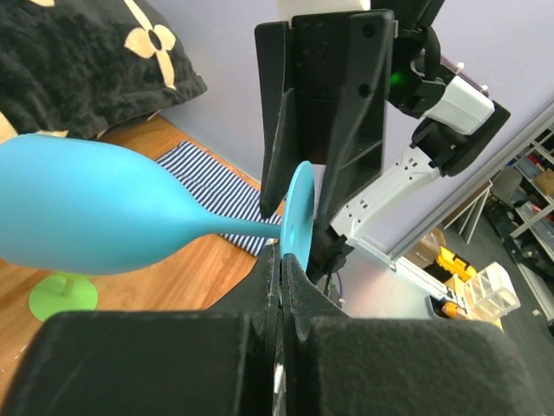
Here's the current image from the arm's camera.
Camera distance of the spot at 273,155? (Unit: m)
0.203
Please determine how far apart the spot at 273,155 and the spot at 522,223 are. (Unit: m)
5.724
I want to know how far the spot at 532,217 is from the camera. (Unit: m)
4.674
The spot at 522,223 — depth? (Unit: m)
4.776
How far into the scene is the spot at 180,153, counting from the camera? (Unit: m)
0.753
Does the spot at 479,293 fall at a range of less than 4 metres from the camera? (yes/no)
Yes.
